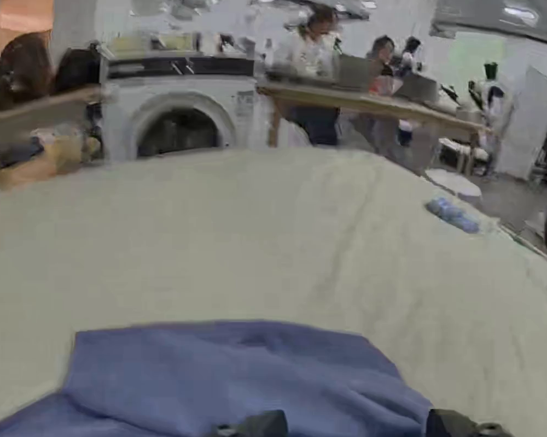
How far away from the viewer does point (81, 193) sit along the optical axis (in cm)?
61.4

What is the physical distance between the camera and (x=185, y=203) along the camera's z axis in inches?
22.55

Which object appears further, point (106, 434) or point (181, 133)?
point (181, 133)

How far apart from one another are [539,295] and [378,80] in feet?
5.731

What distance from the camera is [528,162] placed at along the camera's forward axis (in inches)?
147.43

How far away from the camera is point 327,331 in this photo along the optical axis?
0.301 metres

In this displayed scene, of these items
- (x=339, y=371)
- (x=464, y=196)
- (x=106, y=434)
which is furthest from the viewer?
(x=464, y=196)

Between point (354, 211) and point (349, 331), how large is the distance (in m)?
0.323

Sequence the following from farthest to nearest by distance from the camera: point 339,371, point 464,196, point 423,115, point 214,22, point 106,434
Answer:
point 214,22 → point 423,115 → point 464,196 → point 339,371 → point 106,434

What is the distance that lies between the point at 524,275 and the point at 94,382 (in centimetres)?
69.7

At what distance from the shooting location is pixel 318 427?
207 mm

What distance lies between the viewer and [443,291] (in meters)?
0.391

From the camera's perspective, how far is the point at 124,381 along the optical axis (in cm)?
24.0

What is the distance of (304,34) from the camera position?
6.653ft

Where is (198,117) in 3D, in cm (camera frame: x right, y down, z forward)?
(-30.8, -40.1, 120.8)

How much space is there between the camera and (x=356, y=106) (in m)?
1.372

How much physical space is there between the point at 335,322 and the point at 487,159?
4.294 meters

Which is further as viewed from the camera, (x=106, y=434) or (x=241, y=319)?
(x=241, y=319)

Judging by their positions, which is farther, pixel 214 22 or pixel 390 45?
pixel 214 22

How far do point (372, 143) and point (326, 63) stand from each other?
720 millimetres

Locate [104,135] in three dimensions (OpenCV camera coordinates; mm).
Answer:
(-634, -322, 1061)

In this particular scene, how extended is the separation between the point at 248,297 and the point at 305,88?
1109 mm

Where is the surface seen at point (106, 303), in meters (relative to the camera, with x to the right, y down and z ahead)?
(-0.202, 0.090, 0.334)
